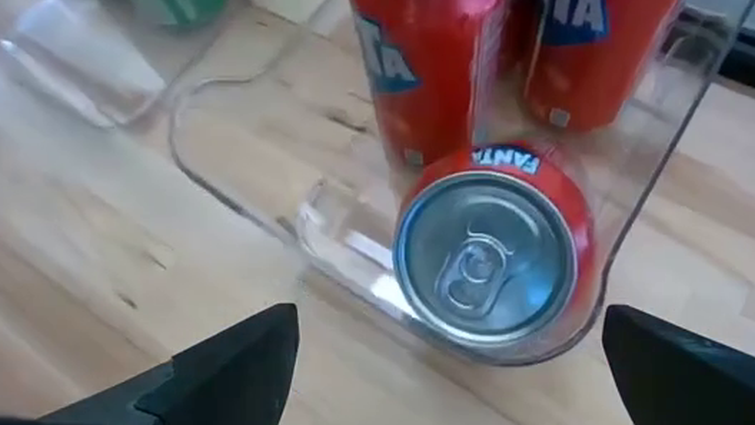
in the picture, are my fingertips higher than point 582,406 Yes.
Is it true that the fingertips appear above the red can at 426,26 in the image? No.
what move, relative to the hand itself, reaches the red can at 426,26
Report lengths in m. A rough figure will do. 0.00 meters left, then 0.07 meters up, then 0.09 meters forward.
